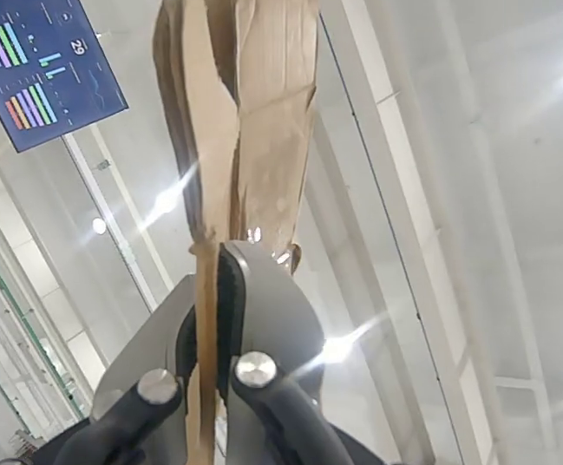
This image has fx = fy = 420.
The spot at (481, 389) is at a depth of 478.4 centimeters.
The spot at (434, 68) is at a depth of 389.1 centimeters.
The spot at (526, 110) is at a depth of 370.4 centimeters.
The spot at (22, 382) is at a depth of 453.4 centimeters.
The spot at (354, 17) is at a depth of 358.6 centimeters.
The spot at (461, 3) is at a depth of 345.2 centimeters.
